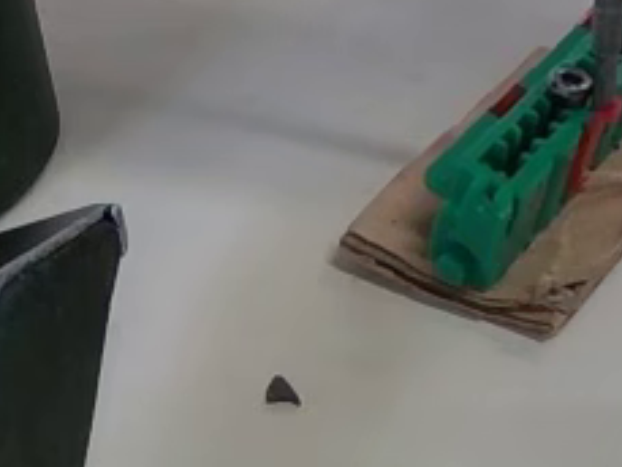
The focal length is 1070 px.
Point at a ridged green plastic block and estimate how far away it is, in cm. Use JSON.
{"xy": [503, 177], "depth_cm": 11.7}
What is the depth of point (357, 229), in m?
0.12
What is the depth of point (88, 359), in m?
0.09
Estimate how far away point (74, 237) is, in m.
0.09
